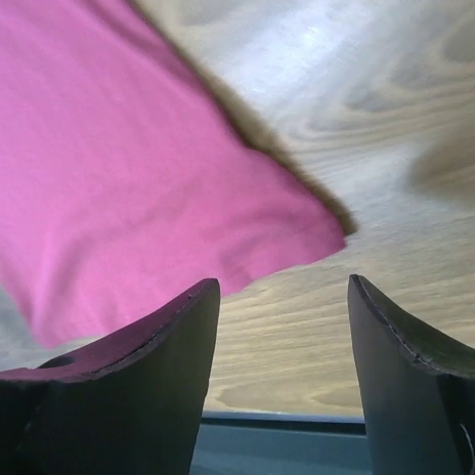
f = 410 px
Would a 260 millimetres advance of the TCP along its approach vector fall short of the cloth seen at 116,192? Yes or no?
no

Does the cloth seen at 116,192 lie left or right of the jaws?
I'm going with left.

